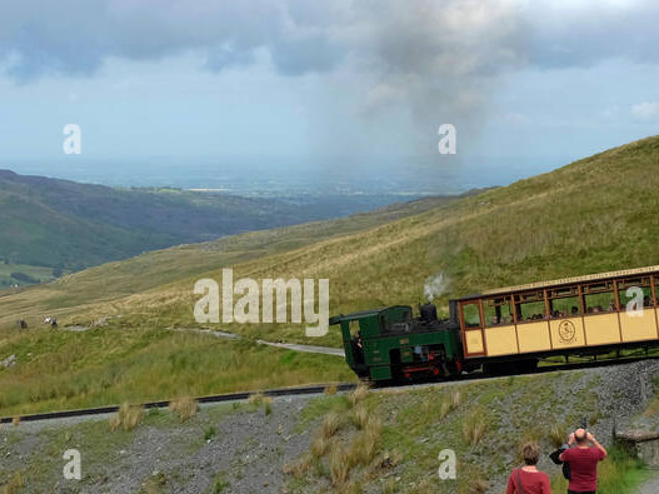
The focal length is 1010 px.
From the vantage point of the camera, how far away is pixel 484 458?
100 ft

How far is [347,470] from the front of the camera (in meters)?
31.4

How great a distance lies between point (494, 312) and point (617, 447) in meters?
8.78

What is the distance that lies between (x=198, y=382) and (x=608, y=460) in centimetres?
2661

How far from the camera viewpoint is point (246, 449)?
3426 centimetres

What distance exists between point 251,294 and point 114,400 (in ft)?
85.5

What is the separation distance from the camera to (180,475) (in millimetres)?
33604

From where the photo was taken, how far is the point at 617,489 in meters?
24.1

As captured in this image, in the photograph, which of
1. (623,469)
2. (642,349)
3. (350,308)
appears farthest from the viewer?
(350,308)

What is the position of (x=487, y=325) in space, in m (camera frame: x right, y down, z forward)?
(5.50, 2.81, 35.96)

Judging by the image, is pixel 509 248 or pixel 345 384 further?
pixel 509 248

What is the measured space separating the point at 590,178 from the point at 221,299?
94.6 feet

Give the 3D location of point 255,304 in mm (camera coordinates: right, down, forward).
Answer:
(-5142, 4011, 69870)

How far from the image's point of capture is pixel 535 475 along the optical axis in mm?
13333

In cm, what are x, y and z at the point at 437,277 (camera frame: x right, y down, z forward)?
(659, 194, 6350)

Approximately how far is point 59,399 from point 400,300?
2121 cm

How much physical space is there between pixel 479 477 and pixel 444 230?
1826 inches

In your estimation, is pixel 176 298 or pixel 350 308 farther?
pixel 176 298

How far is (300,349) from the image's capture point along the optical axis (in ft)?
170

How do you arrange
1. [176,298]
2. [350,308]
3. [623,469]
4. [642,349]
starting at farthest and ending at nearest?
[176,298]
[350,308]
[642,349]
[623,469]

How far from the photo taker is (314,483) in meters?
31.5

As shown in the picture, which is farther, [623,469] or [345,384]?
[345,384]

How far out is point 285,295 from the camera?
70.3 metres
